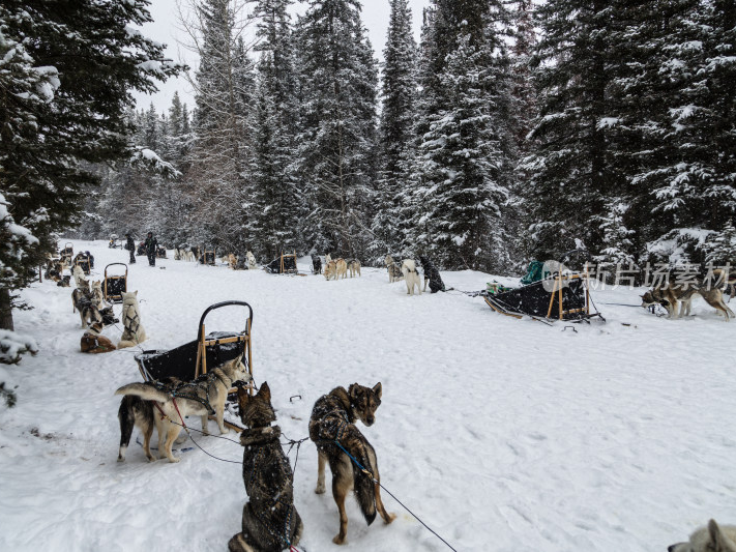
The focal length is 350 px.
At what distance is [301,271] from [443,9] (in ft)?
52.1

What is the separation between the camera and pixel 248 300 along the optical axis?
1216 centimetres

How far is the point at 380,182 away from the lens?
77.8 feet

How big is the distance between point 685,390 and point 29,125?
8628 mm

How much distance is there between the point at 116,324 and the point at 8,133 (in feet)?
19.6

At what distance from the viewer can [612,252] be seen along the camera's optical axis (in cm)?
1230

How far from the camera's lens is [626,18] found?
41.5ft

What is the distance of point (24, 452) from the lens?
3332 mm

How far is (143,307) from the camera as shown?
1084 cm

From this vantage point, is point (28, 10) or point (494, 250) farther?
point (494, 250)

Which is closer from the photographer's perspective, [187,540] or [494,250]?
[187,540]

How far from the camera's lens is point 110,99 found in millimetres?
6014

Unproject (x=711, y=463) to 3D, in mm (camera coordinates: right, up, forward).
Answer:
(3013, -1644, 3206)

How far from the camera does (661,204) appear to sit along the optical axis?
438 inches

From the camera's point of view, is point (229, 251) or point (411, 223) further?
point (229, 251)

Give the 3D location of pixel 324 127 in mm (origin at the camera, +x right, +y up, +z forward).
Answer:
(-2564, 8660, 20596)

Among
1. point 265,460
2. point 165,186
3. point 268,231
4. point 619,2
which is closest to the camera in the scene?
point 265,460

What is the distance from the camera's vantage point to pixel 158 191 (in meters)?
42.2

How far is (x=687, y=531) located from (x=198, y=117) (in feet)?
125

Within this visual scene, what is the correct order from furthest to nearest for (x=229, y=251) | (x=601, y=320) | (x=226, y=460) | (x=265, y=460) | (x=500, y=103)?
(x=229, y=251), (x=500, y=103), (x=601, y=320), (x=226, y=460), (x=265, y=460)

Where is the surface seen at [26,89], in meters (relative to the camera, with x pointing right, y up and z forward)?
(-3.72, 2.03, 3.74)

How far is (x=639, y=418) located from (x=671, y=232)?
10.1 m

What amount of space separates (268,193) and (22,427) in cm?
2012
